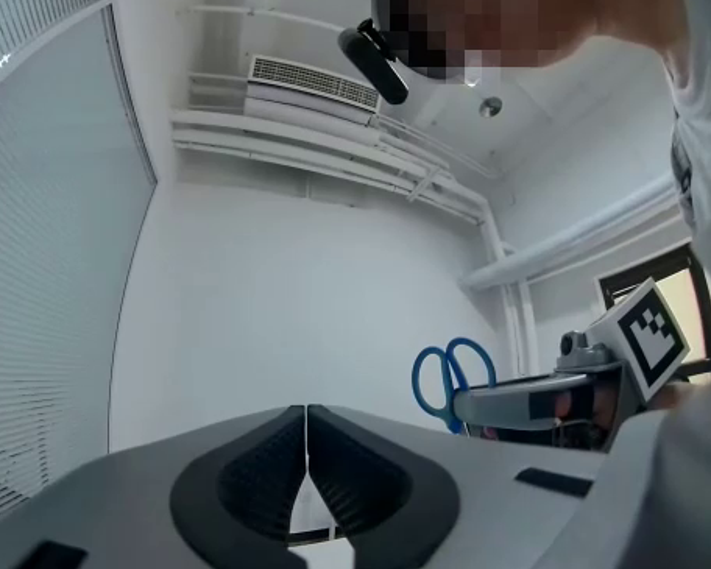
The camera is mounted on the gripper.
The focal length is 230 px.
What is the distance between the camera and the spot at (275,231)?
Looks like 1.69 m.

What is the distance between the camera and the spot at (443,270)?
Looks like 2.36 m.

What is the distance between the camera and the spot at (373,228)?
Looks like 2.14 m.

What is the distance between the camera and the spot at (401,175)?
Looks like 1.98 m.

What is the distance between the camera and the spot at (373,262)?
Looks like 1.99 m.

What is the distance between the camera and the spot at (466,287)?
Looks like 2.43 m.

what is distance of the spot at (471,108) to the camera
Close to 1.92 m.

